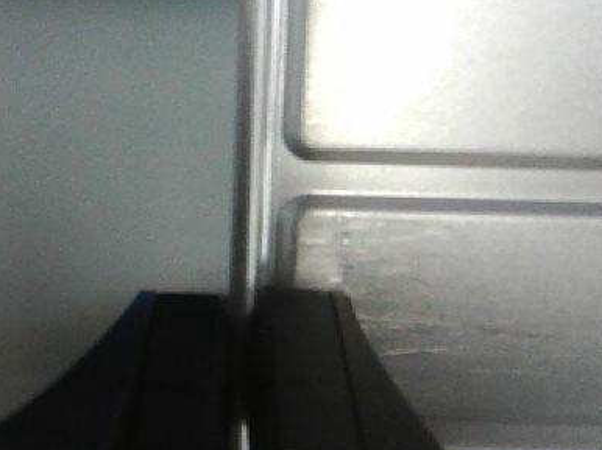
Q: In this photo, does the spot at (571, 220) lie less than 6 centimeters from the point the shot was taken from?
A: No.
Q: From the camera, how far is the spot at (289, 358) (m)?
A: It's about 0.094 meters away.
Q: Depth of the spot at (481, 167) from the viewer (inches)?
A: 5.0 inches from the camera.
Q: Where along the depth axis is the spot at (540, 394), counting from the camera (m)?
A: Its depth is about 0.137 meters.
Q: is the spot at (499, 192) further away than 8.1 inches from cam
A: No.
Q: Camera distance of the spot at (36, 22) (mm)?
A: I'd say 877 millimeters.
